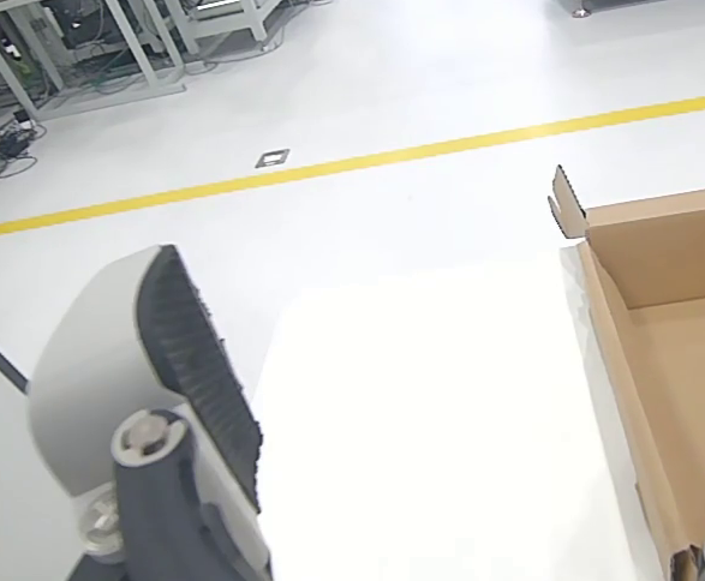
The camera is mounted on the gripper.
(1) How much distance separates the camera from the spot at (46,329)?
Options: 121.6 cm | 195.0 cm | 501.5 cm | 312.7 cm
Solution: 195.0 cm
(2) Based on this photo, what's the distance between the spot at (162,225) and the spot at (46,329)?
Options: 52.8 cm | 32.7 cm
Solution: 52.8 cm
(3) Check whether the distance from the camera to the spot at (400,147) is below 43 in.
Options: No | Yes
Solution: No
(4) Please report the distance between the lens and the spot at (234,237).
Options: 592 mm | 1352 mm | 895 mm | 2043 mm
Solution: 2043 mm
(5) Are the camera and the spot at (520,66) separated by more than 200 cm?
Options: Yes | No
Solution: Yes
